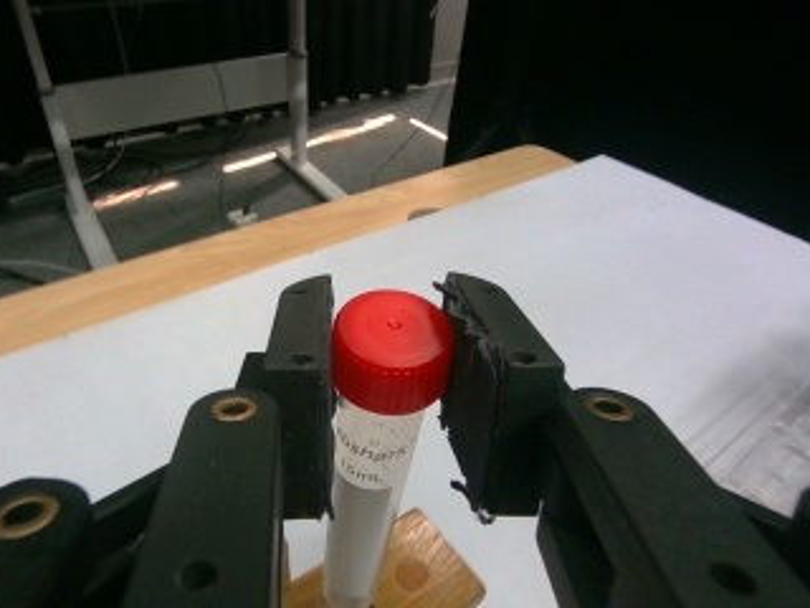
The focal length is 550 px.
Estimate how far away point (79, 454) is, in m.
0.306
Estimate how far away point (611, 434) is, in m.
0.066
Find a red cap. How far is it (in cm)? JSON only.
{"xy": [391, 328], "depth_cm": 8.6}
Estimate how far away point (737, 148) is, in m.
0.998
